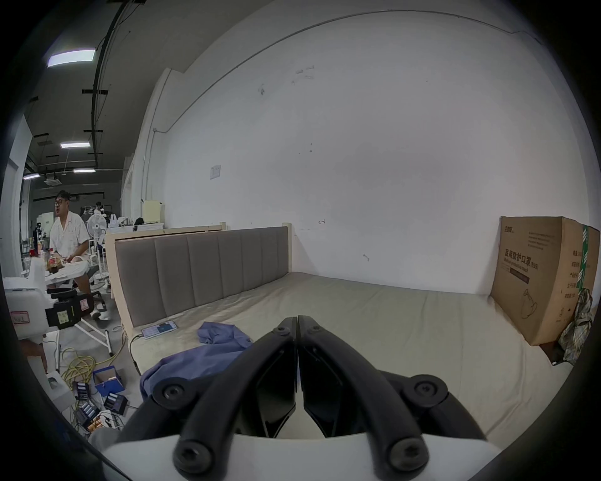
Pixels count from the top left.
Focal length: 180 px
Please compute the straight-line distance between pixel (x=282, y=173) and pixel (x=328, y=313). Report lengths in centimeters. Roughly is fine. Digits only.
114
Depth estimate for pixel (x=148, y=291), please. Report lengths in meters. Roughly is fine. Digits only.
0.53
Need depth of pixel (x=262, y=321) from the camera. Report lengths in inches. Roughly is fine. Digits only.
26
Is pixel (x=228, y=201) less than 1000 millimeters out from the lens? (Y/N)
N.
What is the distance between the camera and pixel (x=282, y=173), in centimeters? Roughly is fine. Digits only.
140
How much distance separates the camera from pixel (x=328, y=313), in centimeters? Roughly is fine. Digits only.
74
